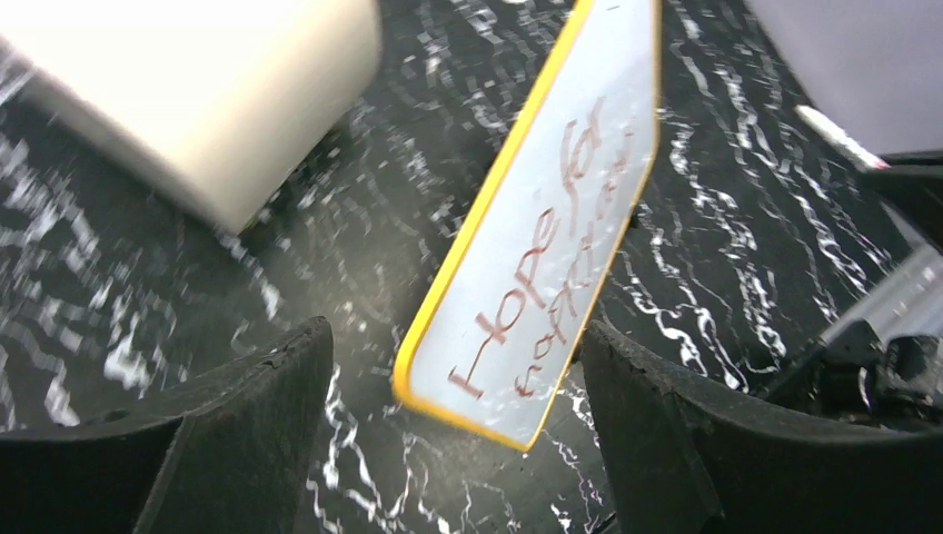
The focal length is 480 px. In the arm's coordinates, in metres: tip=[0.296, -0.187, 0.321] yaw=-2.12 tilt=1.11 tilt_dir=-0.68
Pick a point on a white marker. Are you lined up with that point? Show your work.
White marker: pixel (846, 149)
Going straight down, the gripper lands at: (419, 342)
Gap right in the image ≈ 0.300 m
Gap up in the image ≈ 0.138 m
Image right, in the arm's axes = (cos(yaw), sin(yaw)) = (cos(-2.12), sin(-2.12)) = (-0.522, -0.853)
Image up, in the arm's axes = (-sin(yaw), cos(yaw)) = (0.853, -0.522)
Move = gap right × image right + gap up × image up = 0.300 × (-0.522, -0.853) + 0.138 × (0.853, -0.522) = (-0.039, -0.328) m
Goal = tip + move = (0.296, -0.187) + (-0.039, -0.328) = (0.257, -0.515) m
Length of the move = √((-0.039)² + (-0.328)²) = 0.330 m
Lined up (within 0.02 m)? 0.330 ≥ 0.02, so no
